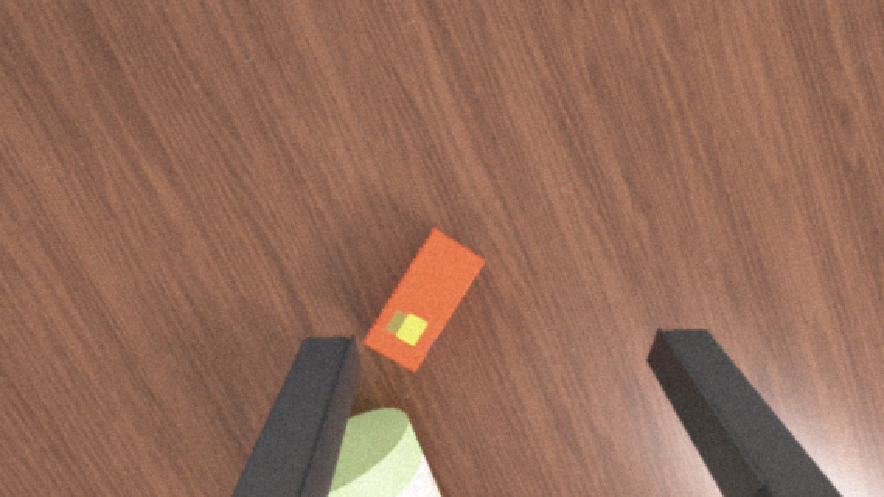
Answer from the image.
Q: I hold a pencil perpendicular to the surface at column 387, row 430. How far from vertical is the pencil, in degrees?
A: 90
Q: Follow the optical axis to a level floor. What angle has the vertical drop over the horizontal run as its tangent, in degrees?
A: 87
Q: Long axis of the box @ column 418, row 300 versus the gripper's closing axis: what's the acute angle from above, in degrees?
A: 57
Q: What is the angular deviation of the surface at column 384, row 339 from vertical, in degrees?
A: 90
